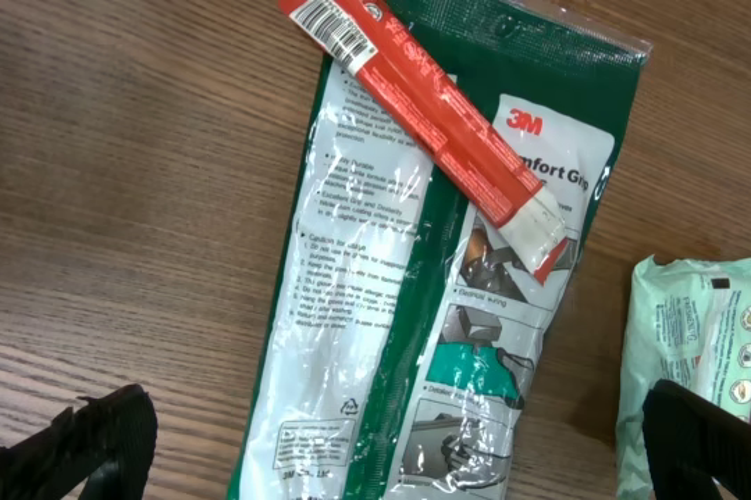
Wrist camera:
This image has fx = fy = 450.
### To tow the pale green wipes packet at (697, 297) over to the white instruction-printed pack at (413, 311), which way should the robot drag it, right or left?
left

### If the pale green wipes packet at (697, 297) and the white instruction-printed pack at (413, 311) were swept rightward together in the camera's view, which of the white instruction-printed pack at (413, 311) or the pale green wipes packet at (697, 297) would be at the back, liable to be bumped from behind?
the white instruction-printed pack

